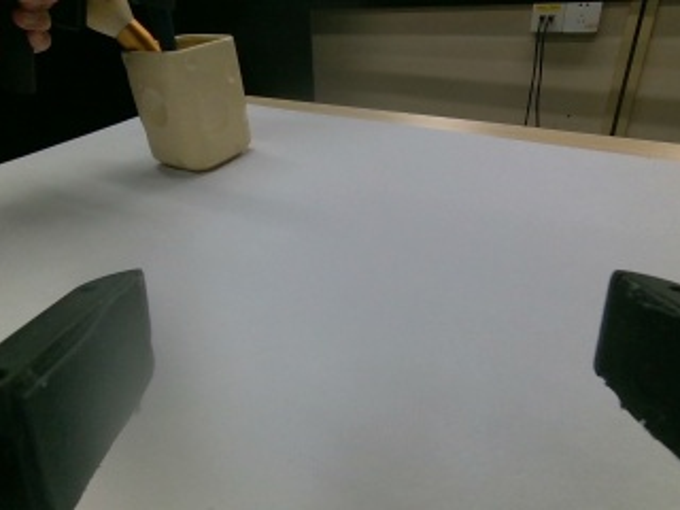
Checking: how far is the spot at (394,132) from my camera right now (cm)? 48 centimetres
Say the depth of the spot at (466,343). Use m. 0.22 metres
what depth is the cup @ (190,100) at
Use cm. 39 centimetres
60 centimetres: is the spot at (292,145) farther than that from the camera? no
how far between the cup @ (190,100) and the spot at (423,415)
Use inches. 13 inches
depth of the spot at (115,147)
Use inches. 21 inches
